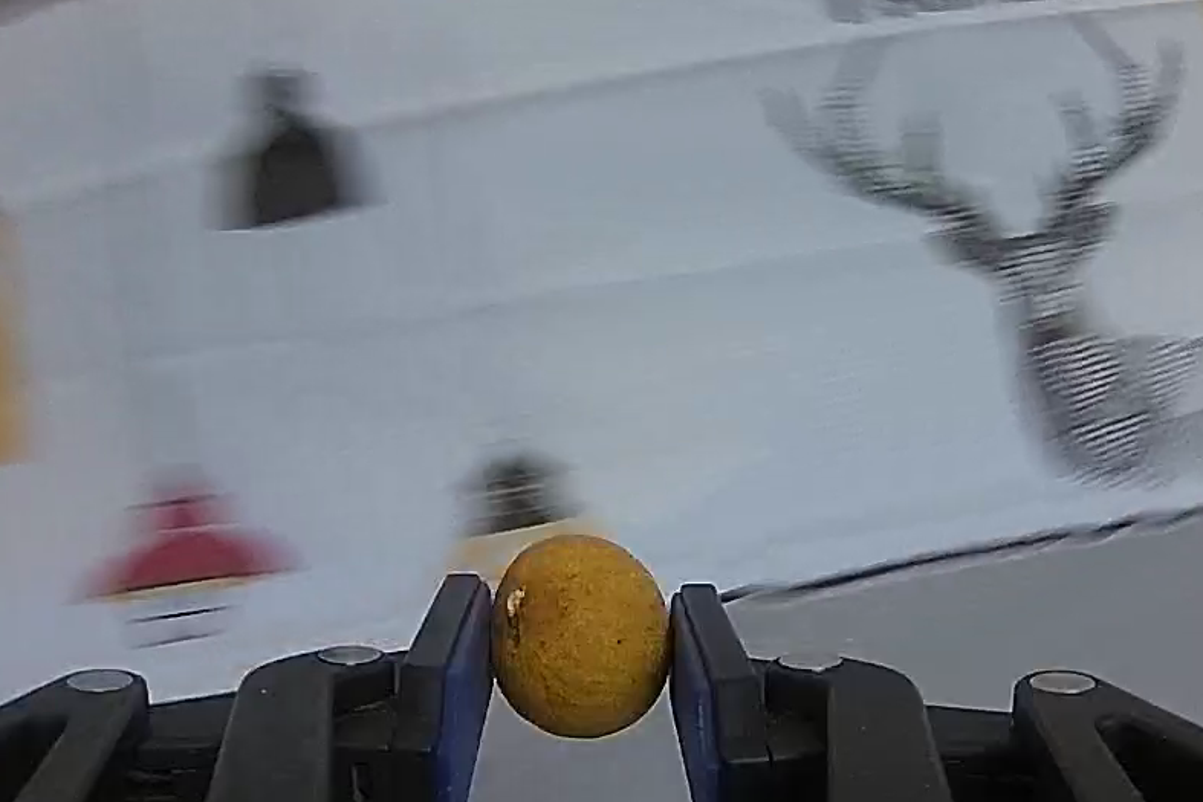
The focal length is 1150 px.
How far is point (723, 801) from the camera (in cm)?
9.4
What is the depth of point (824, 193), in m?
0.452
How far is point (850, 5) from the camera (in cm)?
45.4
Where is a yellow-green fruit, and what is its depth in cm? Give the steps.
Pixel: (580, 625)
Opposite edges: (580, 535), (580, 737)
Size in pixels = 737 - 535 = 202 px
True size ~ 2.4 cm
Depth = focal length * true size / size in pixels = 1150 * 2.4 / 202 = 13.7 cm
